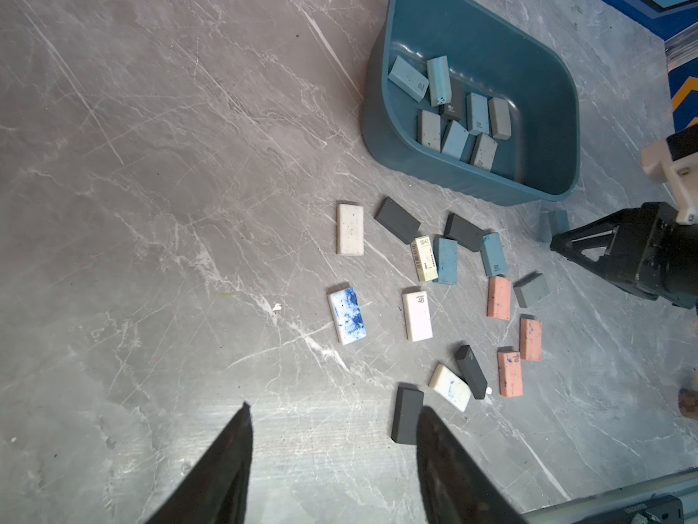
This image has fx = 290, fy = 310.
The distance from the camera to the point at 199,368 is 0.223 metres.
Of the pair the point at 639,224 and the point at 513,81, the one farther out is the point at 513,81.
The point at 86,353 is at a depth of 0.197 metres.
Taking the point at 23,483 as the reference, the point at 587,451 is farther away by 0.205 metres.
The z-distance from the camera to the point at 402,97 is 0.321 metres.
